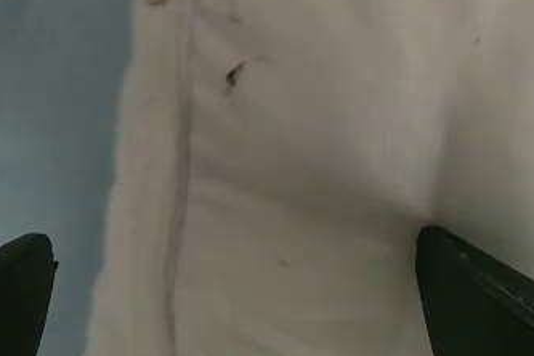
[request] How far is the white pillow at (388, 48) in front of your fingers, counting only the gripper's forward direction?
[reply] 2.2 cm more.
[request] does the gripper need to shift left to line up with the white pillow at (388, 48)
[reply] No
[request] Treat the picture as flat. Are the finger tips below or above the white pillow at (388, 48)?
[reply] In the picture, the finger tips are below the white pillow at (388, 48).
